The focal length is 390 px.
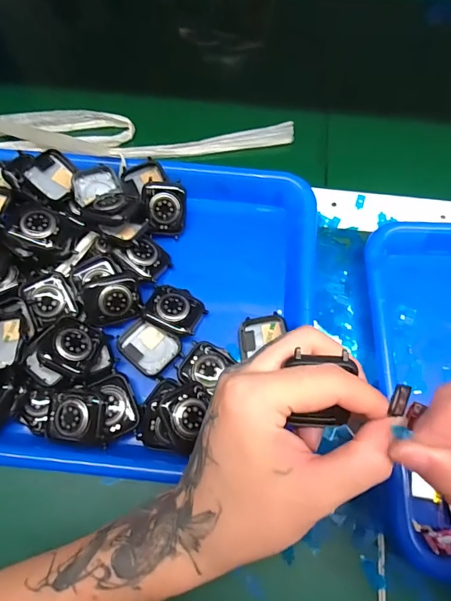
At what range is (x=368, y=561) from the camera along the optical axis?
262 mm

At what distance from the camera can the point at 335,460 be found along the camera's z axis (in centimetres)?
17.5

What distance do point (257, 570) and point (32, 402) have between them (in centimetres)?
19.3

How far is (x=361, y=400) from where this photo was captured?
0.179 meters

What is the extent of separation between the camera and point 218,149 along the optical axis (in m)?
0.382

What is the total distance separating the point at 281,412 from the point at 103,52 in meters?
1.628

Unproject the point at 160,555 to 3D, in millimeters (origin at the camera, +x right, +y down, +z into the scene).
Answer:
(-30, 118, 180)

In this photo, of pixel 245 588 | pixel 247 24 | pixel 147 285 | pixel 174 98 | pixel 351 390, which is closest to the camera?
pixel 351 390

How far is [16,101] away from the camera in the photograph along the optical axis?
4.077 ft

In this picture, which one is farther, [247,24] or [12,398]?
[247,24]

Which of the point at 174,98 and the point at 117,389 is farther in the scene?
the point at 174,98

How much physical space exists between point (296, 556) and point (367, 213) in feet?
0.919

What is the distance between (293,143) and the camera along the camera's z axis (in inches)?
15.23

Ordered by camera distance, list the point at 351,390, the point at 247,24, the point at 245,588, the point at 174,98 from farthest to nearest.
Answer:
the point at 174,98 → the point at 247,24 → the point at 245,588 → the point at 351,390

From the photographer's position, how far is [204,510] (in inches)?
6.91

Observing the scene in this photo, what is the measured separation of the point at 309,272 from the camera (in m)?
0.308

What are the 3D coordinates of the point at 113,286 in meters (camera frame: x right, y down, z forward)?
(-0.084, -0.011, 0.293)

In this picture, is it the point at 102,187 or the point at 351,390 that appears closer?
the point at 351,390

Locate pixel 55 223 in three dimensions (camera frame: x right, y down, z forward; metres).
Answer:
(-0.133, -0.060, 0.305)

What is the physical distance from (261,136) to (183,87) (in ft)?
3.171

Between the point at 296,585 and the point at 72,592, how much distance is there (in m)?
0.146

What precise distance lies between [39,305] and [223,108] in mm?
1115

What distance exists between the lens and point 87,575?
0.189 meters
